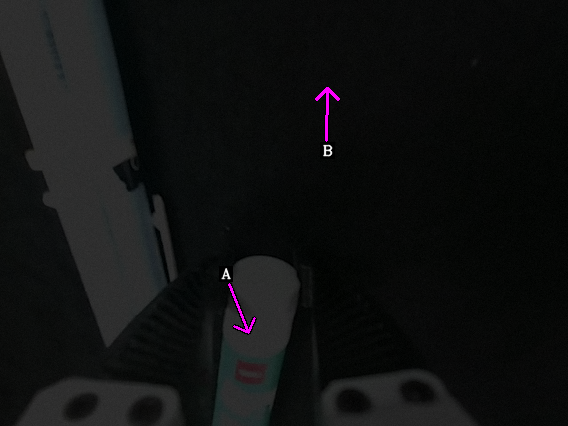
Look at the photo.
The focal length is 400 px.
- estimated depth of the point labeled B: 9.9cm
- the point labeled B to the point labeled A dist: 7.0cm
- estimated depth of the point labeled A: 11.6cm
